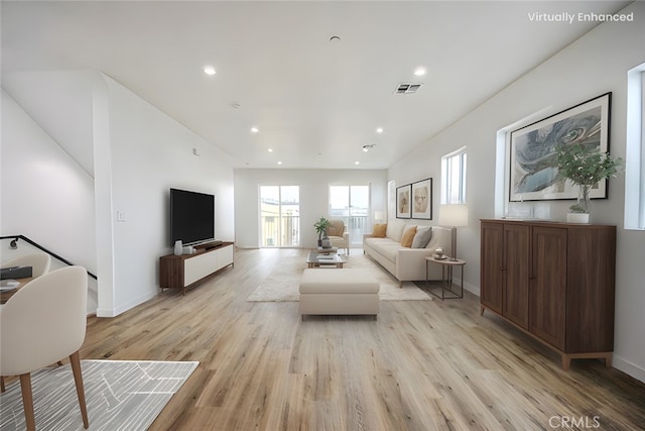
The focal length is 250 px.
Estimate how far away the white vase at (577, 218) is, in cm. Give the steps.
Endpoints: (566, 217), (589, 218)
Physical size ≈ 17.9 cm
Size in pixels = √((589 − 566)² + (218 − 217)²) = 23 px
Depth = focal length × physical size / size in pixels = 250 × 17.9 / 23 = 194.6 cm
